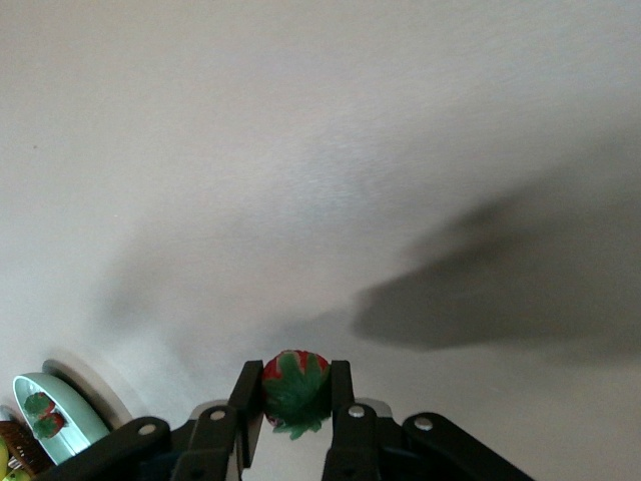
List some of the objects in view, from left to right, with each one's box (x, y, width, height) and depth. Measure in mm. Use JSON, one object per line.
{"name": "brown wicker basket", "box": [0, 421, 54, 56], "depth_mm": 525}
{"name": "light green bowl", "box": [13, 373, 96, 91], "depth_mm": 396}

